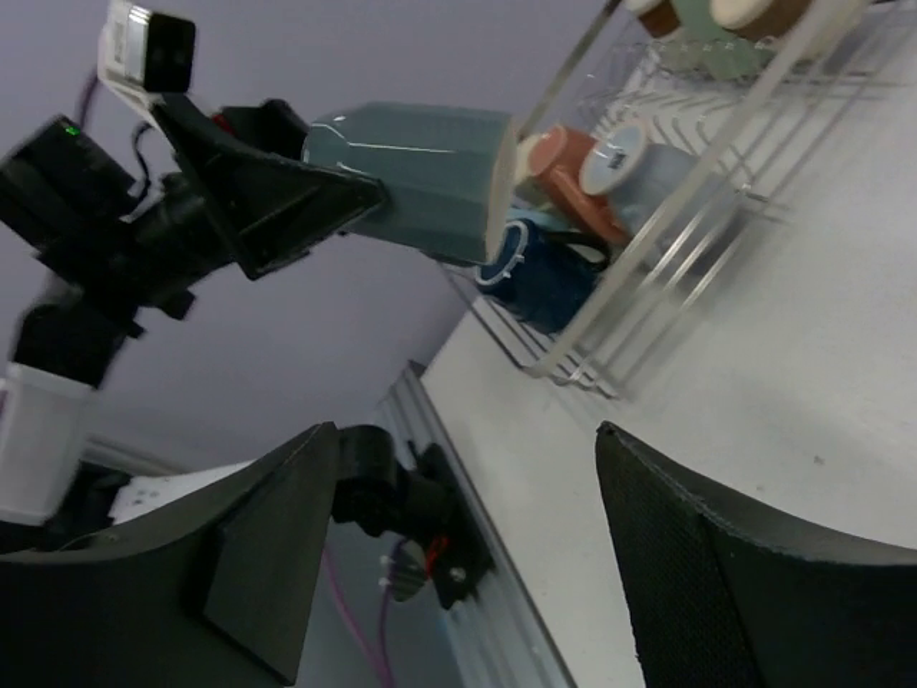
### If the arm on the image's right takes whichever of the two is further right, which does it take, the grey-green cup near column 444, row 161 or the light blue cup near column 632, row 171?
the light blue cup

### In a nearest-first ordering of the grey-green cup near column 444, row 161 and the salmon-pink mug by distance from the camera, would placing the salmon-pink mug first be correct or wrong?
wrong

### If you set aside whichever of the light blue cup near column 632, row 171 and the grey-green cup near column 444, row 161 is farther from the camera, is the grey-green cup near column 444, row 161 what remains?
yes

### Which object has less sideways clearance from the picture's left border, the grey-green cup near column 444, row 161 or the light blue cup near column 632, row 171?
the grey-green cup

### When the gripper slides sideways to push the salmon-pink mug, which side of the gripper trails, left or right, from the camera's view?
left

